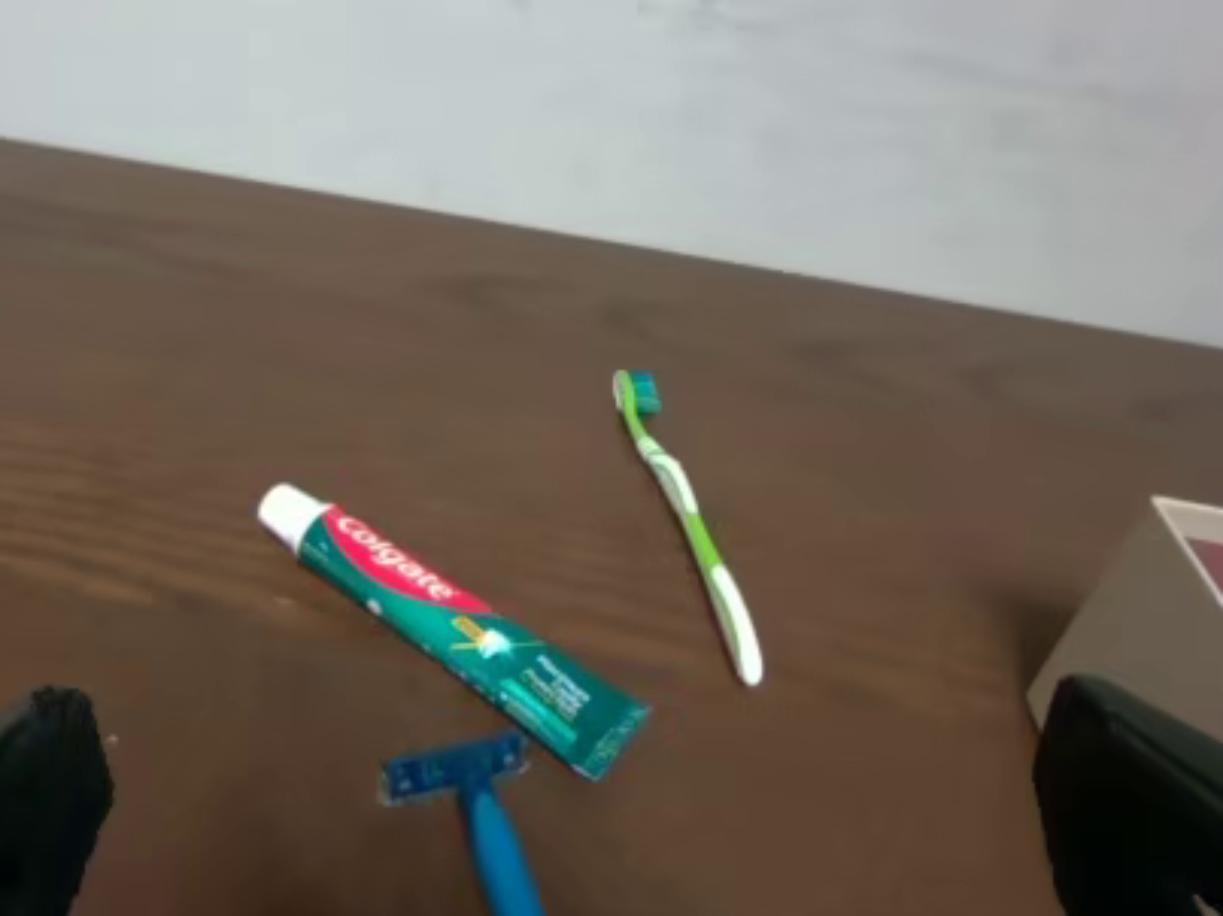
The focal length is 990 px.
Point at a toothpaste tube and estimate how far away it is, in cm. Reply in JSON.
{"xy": [578, 714], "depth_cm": 29.2}
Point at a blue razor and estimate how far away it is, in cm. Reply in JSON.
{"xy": [456, 771], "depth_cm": 27.9}
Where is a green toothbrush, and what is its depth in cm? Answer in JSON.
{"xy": [638, 401], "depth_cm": 44.8}
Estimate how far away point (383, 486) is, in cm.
38.3
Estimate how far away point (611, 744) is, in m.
0.29
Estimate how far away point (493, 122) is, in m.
0.58
